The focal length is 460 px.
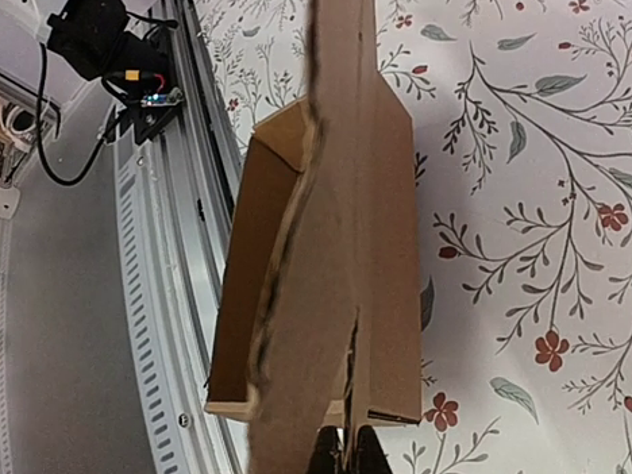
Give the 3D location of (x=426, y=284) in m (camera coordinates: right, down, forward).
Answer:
(0.060, 0.026, 0.248)

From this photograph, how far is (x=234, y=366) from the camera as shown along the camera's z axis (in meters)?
0.231

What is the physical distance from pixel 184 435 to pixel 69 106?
626 mm

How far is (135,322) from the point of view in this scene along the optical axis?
38.6cm

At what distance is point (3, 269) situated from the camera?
666mm

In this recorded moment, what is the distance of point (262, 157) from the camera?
27.2cm

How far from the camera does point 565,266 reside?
0.675 feet

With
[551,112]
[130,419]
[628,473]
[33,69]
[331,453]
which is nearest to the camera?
[331,453]

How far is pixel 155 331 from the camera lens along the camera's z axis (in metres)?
0.365

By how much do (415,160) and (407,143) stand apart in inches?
0.95

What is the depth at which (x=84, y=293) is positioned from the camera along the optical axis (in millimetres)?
456

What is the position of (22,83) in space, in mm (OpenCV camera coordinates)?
(-504, -251, 645)

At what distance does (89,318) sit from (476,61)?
426 mm

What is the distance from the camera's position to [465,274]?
0.775ft

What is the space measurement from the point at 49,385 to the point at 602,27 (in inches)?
24.22

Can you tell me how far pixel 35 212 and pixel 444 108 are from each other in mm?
637

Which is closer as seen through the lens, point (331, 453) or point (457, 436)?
point (331, 453)

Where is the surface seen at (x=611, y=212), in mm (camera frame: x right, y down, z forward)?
(148, -10, 199)

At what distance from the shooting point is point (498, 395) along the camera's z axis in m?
0.206

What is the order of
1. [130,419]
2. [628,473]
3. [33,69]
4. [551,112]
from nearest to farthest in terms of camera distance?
[628,473]
[551,112]
[130,419]
[33,69]

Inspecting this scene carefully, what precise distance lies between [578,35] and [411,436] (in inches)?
10.05

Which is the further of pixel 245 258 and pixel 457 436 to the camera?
pixel 245 258

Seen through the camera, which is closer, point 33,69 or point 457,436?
point 457,436
